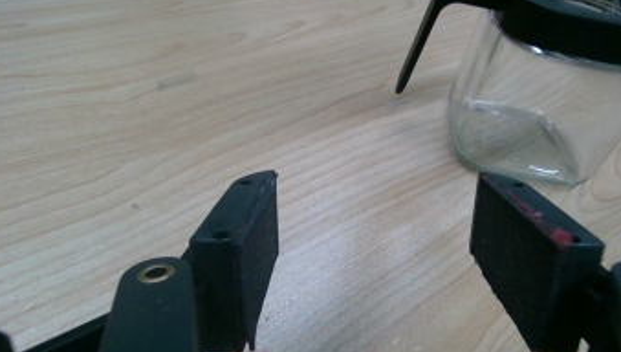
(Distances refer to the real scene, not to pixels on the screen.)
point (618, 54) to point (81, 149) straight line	22.1 centimeters.
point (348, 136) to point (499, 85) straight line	7.5 centimeters.
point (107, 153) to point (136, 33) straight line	11.5 centimeters.
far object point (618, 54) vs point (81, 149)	Point (81, 149).
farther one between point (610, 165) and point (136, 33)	Point (136, 33).
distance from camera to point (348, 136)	20.6 centimeters.
